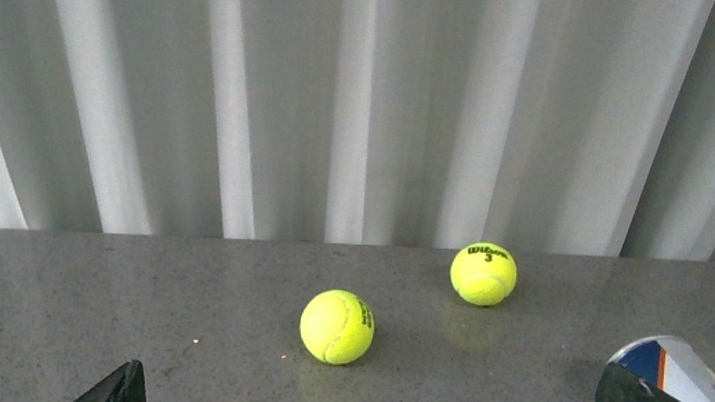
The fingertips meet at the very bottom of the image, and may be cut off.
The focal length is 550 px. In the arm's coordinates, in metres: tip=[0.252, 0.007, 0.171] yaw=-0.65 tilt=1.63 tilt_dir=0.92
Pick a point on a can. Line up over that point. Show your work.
Can: at (664, 361)
Spot straight below the gripper: below the picture
Gap right in the picture ~ 0.249 m
Gap up in the picture ~ 0.241 m
Picture right, in the arm's axes = (cos(yaw), sin(yaw)) = (cos(-0.65), sin(-0.65)) = (0.796, -0.605)
Picture up, in the arm's axes = (-sin(yaw), cos(yaw)) = (0.605, 0.796)
Move = gap right * picture right + gap up * picture up = 0.249 * (0.796, -0.605) + 0.241 * (0.605, 0.796) = (0.344, 0.041) m
Goal = tip + move = (0.252, 0.007) + (0.344, 0.041) = (0.596, 0.048) m
Distance to move = sqrt(0.344**2 + 0.041**2) = 0.346 m
Lined up before moving (within 0.02 m)? 0.346 >= 0.02, so no
